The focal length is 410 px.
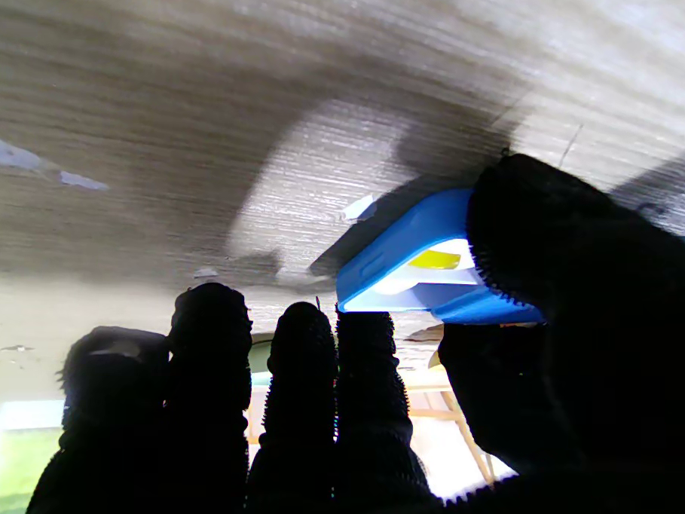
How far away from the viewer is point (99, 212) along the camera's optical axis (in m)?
0.088

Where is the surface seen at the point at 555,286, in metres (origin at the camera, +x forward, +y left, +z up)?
(0.067, -0.032, -0.004)

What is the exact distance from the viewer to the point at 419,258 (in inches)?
4.17

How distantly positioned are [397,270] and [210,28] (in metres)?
0.073

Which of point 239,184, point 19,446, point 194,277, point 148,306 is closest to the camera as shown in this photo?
point 239,184

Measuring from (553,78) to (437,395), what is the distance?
0.716m

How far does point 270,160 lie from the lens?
80 millimetres

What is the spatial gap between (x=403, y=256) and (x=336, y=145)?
37 millimetres

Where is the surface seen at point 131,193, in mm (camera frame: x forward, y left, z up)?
(83, 45, 14)

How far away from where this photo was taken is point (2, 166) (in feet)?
0.228

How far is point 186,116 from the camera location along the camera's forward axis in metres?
0.066

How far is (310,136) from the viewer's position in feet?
0.248

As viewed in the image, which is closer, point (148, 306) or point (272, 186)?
point (272, 186)

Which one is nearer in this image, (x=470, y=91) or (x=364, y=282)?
(x=470, y=91)

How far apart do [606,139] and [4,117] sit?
111mm

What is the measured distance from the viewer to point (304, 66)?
0.061 metres

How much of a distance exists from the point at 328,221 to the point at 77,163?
5.9cm

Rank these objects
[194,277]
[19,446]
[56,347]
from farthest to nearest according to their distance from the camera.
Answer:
[19,446] > [56,347] > [194,277]

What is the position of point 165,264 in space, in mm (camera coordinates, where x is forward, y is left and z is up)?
(121, 54, -2)

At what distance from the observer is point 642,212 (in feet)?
0.422

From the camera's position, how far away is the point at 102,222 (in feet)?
0.304

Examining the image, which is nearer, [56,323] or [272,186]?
[272,186]

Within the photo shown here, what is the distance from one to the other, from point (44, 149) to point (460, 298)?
116 mm
